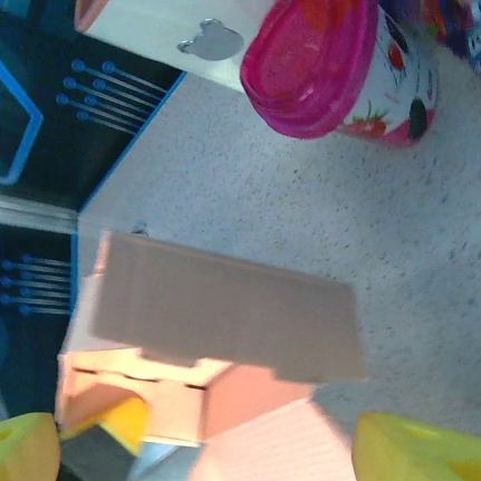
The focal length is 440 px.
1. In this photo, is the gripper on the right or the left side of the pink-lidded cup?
left
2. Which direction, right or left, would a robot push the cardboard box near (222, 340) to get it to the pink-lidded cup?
right
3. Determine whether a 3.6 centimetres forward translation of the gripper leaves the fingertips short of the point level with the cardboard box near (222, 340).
yep
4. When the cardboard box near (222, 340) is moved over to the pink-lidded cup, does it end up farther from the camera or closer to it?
farther
